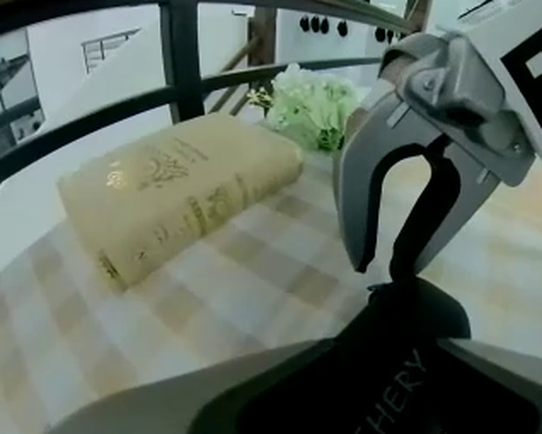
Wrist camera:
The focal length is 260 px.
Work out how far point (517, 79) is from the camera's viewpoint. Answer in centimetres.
6.3
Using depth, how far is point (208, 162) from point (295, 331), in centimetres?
17.4
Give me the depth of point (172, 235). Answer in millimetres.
214
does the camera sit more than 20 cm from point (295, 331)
No
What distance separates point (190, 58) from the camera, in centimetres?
46.2
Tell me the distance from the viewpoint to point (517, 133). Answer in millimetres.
87
